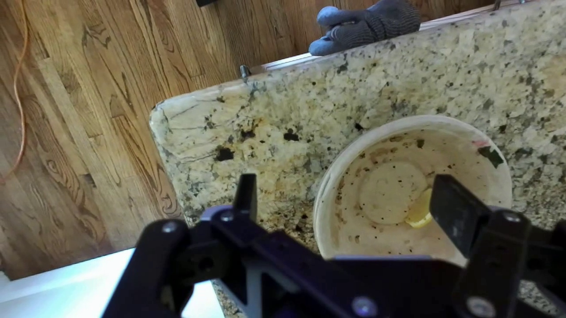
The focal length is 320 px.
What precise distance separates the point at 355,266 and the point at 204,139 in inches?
11.96

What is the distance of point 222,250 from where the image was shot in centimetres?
11.3

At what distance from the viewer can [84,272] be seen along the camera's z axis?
1.451 metres

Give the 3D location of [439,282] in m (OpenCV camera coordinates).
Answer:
(0.041, 0.033, 0.086)

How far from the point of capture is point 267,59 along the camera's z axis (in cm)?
128.7

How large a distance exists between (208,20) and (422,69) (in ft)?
3.500

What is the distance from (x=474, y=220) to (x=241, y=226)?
89mm

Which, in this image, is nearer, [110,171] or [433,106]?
[433,106]

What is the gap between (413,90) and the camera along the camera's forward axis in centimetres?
35.7

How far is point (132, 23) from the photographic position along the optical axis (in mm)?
1215

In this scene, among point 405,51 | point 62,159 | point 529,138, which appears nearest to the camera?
point 405,51

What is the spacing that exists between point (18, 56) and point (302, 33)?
3.536 feet

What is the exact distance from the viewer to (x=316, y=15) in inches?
48.08

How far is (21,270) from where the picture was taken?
1.541 m

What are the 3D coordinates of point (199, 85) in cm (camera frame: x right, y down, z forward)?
(-34.6, -29.9, 130.5)

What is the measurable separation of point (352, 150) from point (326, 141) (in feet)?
0.211

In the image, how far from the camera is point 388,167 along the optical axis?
0.371m

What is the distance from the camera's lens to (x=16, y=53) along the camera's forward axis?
48.05 inches

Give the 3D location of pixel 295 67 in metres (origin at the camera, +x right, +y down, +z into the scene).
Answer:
(0.011, -0.101, 0.353)

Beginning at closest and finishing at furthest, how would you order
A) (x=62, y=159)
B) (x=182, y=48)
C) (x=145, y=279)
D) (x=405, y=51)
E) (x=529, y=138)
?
(x=145, y=279), (x=405, y=51), (x=529, y=138), (x=182, y=48), (x=62, y=159)

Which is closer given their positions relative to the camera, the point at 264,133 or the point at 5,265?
the point at 264,133

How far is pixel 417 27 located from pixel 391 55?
0.386 feet
